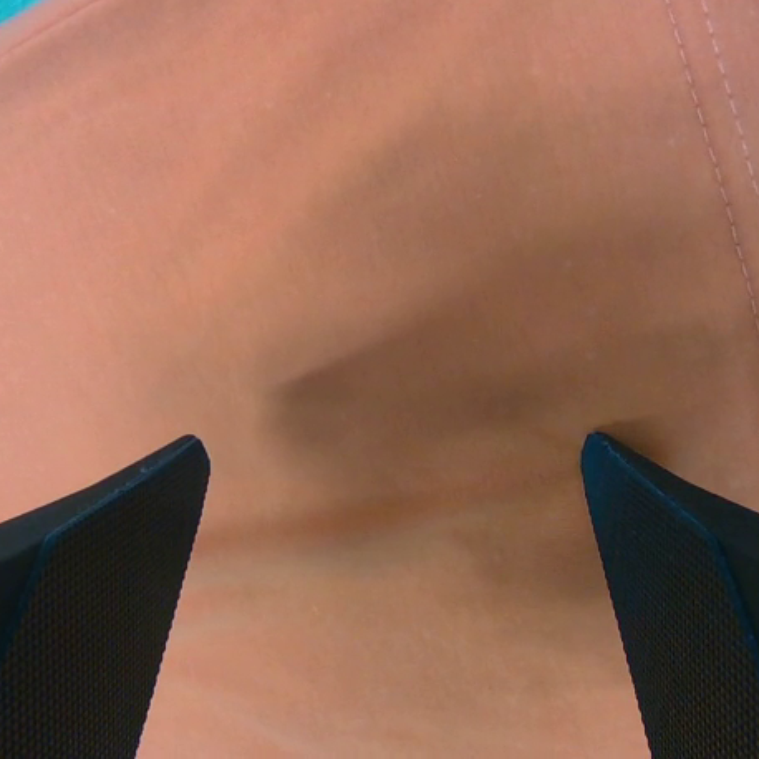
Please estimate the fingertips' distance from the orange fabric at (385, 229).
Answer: 51 mm
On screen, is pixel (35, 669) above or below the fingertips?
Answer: below
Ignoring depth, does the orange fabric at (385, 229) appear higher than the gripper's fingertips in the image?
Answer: yes
